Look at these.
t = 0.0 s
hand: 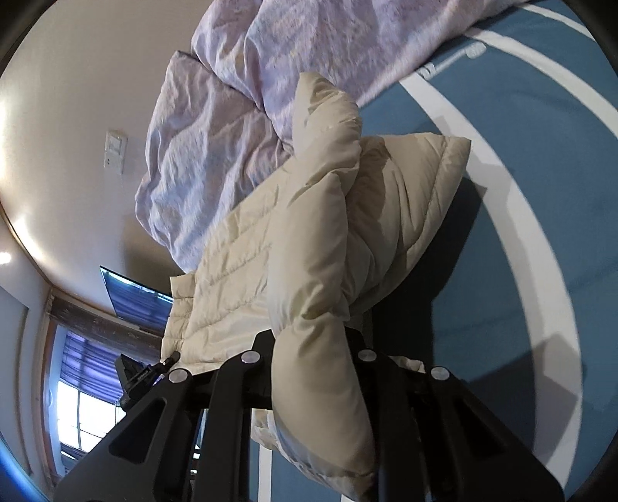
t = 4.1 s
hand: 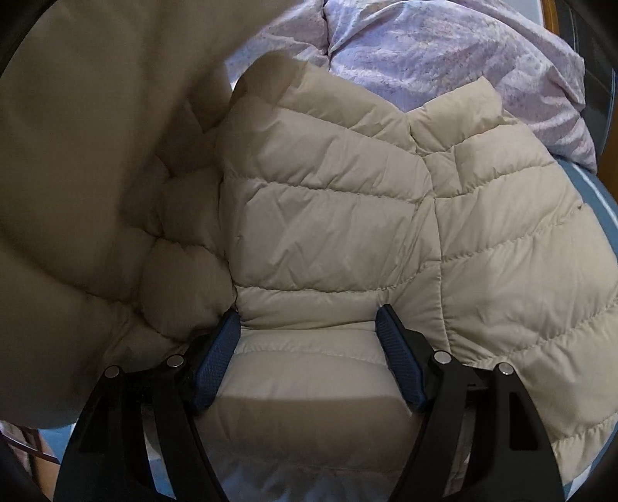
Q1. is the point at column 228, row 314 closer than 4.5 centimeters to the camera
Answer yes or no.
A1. No

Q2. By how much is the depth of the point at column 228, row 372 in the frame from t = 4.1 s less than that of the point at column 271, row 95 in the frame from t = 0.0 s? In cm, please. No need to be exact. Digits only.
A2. 25

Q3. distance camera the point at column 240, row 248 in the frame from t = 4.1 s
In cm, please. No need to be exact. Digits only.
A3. 10

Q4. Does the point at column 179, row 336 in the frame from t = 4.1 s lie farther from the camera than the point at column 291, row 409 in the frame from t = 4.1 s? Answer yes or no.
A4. Yes

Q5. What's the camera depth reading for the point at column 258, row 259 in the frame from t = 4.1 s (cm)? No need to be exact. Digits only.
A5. 10

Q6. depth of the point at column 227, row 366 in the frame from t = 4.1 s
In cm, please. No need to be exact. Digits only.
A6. 9

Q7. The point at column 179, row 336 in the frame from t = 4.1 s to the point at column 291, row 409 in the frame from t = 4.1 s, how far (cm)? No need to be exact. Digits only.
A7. 6

